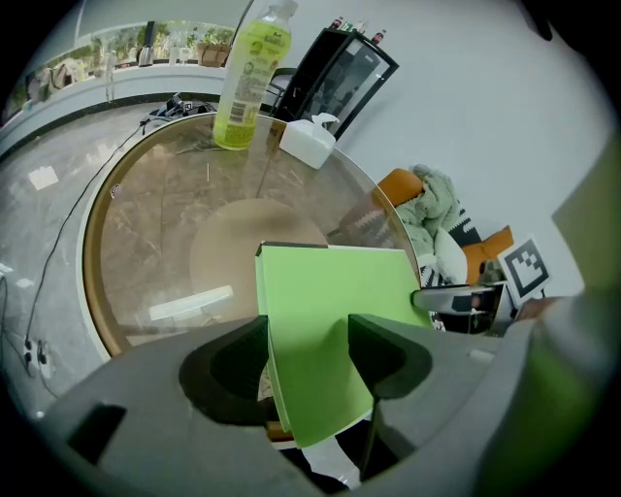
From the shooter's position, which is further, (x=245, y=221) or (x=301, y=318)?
(x=245, y=221)

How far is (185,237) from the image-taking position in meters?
0.111

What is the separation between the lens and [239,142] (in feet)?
0.588

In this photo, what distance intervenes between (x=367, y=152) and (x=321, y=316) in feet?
4.727

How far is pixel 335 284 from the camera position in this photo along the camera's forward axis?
130 mm

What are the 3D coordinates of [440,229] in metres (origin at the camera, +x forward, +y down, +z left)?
(0.554, -0.067, -0.610)

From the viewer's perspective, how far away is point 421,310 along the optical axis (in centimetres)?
17.2

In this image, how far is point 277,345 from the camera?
0.305ft

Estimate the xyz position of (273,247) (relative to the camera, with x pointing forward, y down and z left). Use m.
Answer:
(0.118, 0.003, 0.030)

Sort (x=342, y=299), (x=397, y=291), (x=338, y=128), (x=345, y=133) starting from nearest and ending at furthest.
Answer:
(x=342, y=299)
(x=397, y=291)
(x=338, y=128)
(x=345, y=133)

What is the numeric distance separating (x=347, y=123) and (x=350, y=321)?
1313mm

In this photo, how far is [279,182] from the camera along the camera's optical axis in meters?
0.202

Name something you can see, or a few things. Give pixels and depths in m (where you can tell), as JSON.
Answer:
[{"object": "black fridge", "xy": [340, 73]}, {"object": "yellow-green bottle", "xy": [246, 83]}, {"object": "white box", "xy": [309, 142], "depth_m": 0.231}]

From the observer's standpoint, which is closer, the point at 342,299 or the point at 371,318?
the point at 371,318

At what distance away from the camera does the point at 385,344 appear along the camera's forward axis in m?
0.053

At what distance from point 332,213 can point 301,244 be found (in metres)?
0.115

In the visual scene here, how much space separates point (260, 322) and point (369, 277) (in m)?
0.105

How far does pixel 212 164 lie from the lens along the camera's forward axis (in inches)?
6.25
